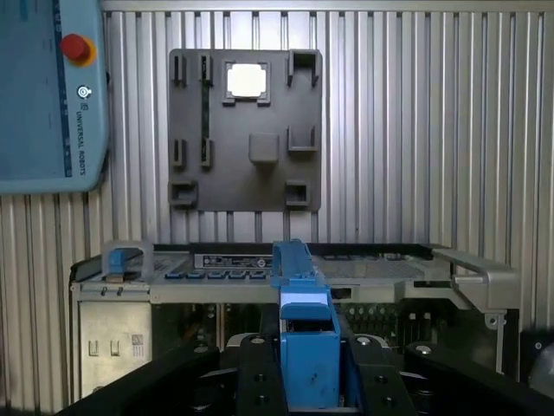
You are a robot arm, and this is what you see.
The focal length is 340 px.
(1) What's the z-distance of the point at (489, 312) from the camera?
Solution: 315 millimetres from the camera.
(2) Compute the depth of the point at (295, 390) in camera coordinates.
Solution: 116 millimetres or so.
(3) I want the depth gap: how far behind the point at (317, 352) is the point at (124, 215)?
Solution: About 350 millimetres further away.
